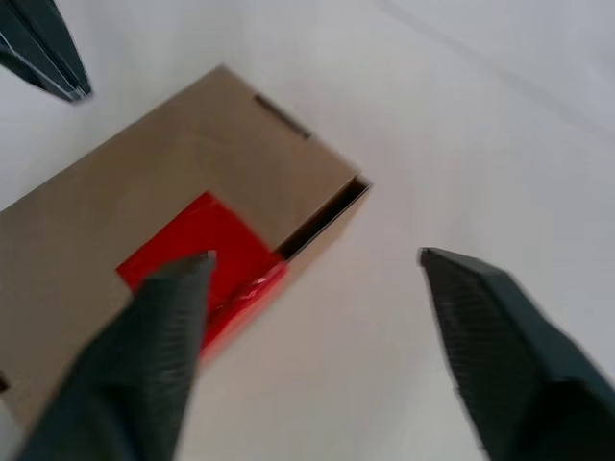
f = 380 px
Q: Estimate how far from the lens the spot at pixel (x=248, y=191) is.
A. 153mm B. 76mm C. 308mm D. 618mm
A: A. 153mm
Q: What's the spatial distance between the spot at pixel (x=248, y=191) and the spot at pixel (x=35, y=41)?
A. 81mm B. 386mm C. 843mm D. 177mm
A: A. 81mm
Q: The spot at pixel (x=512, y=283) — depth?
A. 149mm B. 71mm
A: B. 71mm
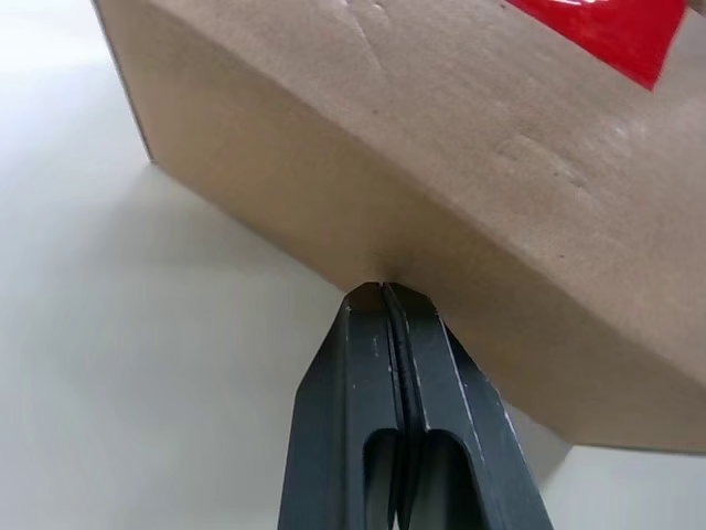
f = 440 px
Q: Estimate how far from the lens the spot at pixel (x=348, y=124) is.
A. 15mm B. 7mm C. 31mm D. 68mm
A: D. 68mm
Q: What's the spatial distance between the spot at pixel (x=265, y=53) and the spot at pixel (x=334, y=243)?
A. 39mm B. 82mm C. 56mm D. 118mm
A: A. 39mm
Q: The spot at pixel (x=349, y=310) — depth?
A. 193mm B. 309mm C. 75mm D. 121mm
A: C. 75mm
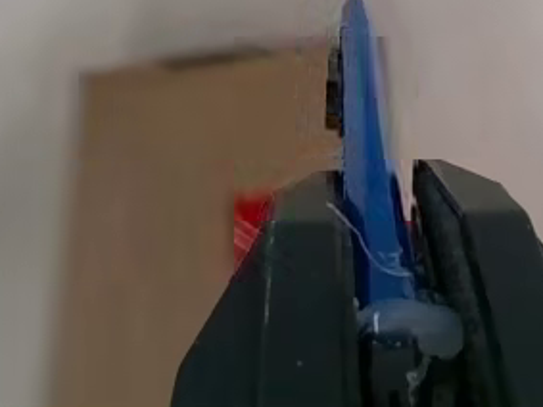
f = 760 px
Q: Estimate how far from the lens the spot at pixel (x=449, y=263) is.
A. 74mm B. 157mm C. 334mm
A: A. 74mm
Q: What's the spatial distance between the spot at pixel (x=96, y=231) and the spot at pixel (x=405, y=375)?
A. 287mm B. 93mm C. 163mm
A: C. 163mm
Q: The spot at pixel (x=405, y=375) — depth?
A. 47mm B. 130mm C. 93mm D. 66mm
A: D. 66mm
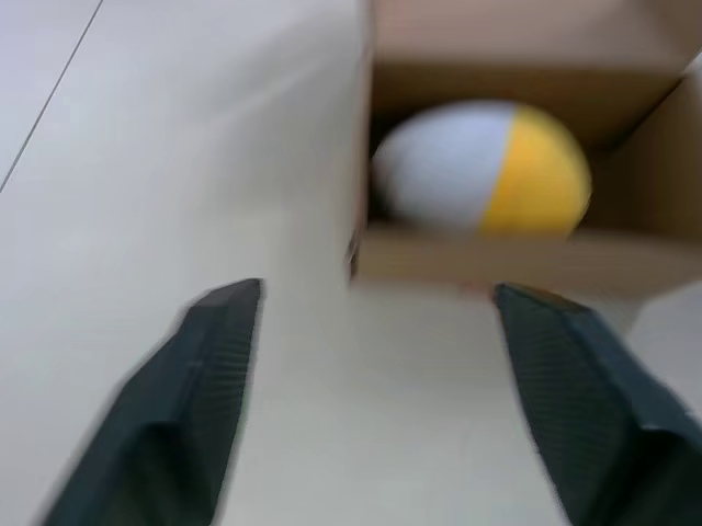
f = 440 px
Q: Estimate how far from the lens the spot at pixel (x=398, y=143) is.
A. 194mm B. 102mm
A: A. 194mm
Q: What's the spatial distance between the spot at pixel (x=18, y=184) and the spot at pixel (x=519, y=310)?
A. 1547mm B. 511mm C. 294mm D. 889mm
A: C. 294mm
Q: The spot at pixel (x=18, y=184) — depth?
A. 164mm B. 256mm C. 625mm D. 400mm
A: B. 256mm
